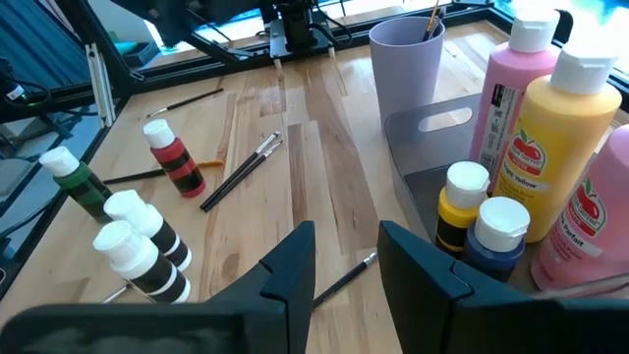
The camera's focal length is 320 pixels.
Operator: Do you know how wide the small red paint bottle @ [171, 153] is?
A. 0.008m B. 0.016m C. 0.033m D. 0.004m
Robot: C
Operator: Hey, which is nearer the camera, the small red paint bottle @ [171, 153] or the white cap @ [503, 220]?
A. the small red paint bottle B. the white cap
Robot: B
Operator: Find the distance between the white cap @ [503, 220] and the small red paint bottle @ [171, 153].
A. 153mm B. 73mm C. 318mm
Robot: C
